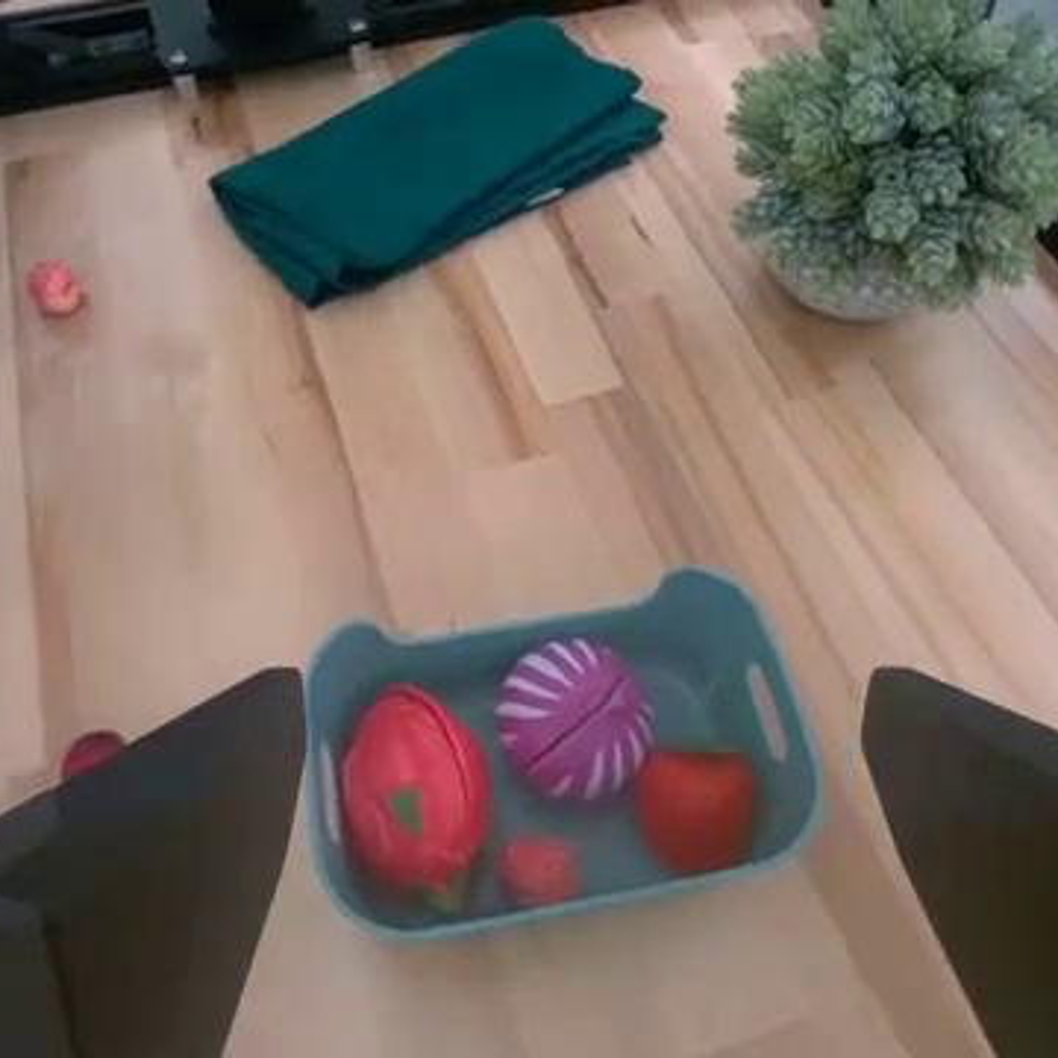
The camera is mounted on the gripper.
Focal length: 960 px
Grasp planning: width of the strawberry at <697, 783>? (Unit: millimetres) Close to 38 millimetres.
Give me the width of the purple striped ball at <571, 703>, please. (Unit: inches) That'd be about 2.1 inches.
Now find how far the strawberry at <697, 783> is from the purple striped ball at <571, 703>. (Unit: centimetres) Best guess: 4.9 centimetres.
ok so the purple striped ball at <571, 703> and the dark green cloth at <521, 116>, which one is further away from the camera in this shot The dark green cloth is further.
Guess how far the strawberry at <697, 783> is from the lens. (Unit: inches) The strawberry at <697, 783> sits about 12.3 inches away.
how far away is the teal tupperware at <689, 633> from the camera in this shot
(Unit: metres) Approximately 0.346 metres.
